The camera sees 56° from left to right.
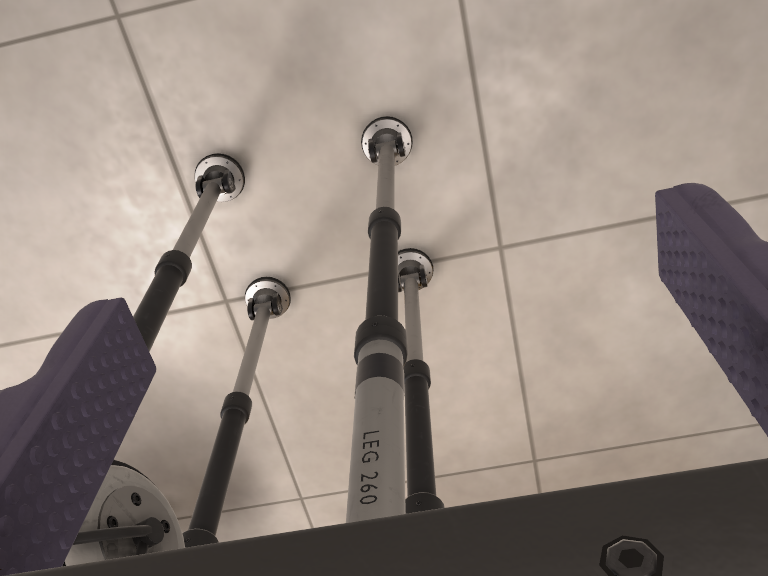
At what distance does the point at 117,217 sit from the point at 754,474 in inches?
60.21

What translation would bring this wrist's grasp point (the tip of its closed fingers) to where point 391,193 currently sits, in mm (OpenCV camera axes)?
(11, -148, 979)

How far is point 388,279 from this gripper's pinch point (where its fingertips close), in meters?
0.728

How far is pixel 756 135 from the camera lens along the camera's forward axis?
4.536 feet

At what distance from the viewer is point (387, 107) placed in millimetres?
1358

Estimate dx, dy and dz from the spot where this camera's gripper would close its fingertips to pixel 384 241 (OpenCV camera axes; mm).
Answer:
(0, -62, 814)

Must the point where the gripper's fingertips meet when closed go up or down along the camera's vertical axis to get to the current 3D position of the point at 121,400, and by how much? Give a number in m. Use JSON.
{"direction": "down", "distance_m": 0.023}

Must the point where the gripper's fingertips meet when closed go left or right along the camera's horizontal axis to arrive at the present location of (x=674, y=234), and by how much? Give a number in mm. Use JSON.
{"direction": "right", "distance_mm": 52}

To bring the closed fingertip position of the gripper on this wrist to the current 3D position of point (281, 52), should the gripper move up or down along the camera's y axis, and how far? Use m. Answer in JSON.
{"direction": "up", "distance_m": 0.427}

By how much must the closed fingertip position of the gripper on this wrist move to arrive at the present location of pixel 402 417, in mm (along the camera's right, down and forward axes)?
(16, 121, 520)

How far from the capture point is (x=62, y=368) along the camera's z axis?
132 millimetres

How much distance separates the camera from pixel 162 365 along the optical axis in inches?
64.91

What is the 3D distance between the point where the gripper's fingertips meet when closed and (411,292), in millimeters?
1250

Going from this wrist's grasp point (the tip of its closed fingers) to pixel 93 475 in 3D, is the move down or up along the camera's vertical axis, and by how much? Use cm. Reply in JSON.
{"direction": "down", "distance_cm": 3.4}

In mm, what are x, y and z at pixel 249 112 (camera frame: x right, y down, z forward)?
(-254, -332, 1363)

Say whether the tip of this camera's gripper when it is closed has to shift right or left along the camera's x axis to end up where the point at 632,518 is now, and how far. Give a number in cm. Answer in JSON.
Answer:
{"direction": "right", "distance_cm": 2.0}

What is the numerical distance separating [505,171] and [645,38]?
34.1 cm

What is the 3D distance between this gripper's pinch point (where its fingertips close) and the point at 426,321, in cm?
144.1

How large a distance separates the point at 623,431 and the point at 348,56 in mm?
1089

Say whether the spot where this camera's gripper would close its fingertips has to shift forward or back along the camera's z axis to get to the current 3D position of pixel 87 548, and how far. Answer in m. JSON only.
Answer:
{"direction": "forward", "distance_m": 0.227}
